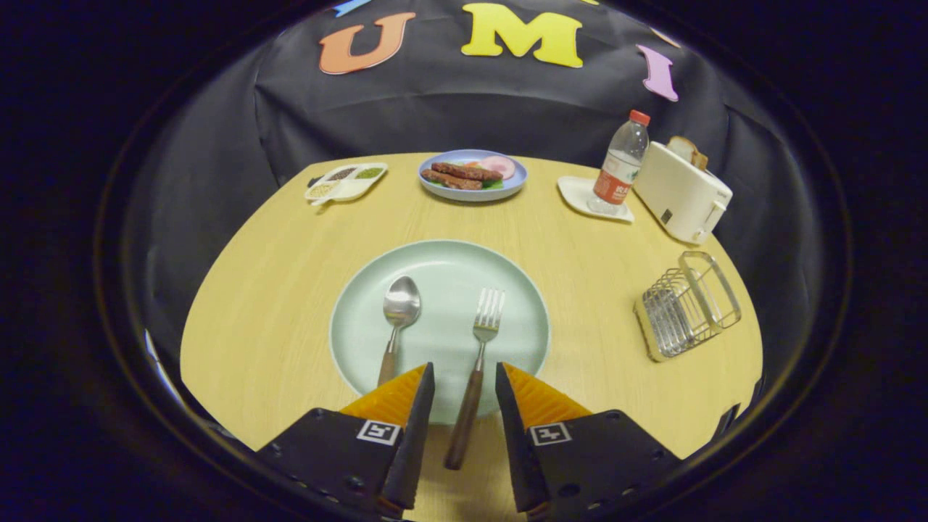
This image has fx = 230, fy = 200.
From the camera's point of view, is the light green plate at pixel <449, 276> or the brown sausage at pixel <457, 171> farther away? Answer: The brown sausage
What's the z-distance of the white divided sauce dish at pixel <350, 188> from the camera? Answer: 393 mm
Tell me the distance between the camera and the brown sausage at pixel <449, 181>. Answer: 368 mm
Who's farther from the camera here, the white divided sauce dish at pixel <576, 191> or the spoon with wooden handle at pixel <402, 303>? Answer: The white divided sauce dish
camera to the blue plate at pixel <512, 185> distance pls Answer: 406 mm
